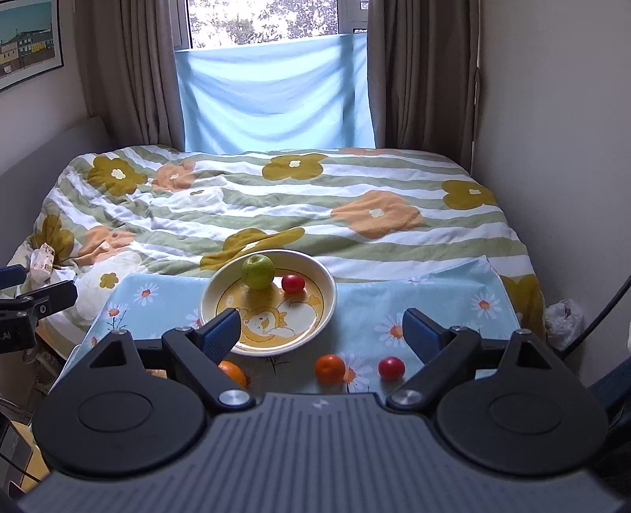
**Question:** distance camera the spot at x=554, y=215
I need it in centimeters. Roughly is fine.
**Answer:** 74

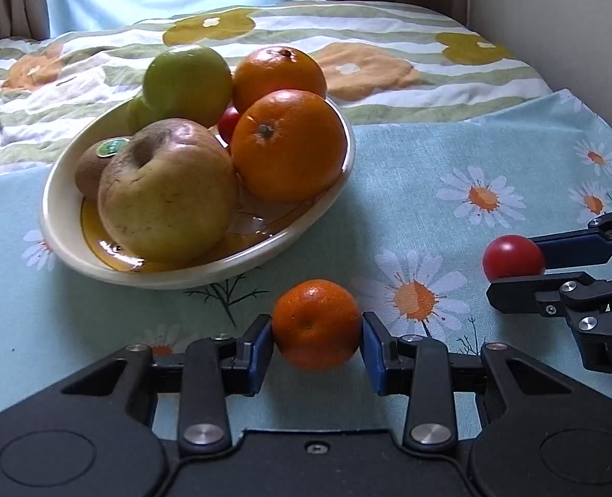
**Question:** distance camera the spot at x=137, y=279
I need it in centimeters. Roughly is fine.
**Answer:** 16

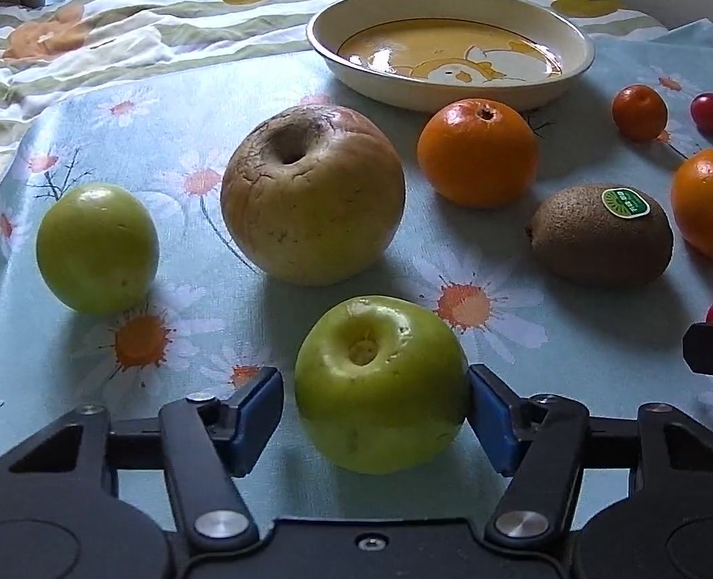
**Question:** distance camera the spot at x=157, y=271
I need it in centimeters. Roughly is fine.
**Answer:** 20

